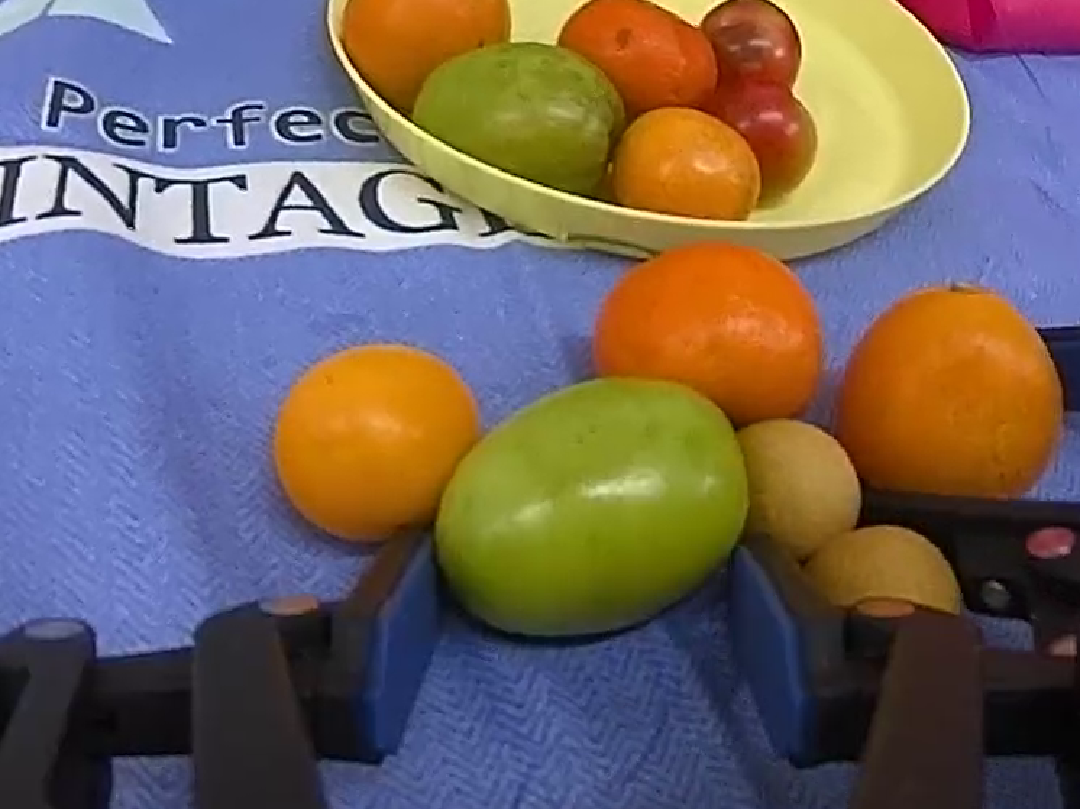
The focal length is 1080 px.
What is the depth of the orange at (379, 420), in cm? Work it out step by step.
Physical span ≈ 3.3 cm
Edge pixels: (317, 529), (420, 351)
Span in the image = √((420 − 317)² + (529 − 351)²) = 206 px
Distance = focal length × physical span / span in the image = 1080 × 3.3 / 206 = 17.3 cm
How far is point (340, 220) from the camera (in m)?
0.24
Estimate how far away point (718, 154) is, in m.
0.24
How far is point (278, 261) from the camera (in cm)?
22.2
